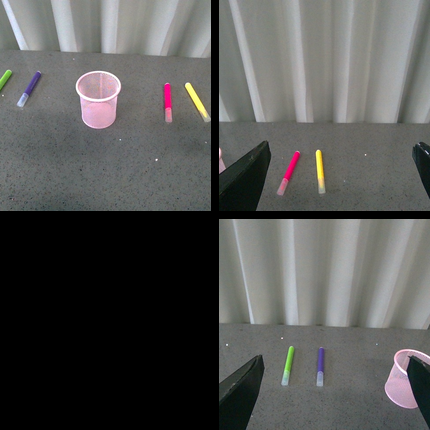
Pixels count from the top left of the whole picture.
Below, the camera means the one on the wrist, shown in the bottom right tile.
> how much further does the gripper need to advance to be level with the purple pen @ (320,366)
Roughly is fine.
0.28 m from the fingertips.
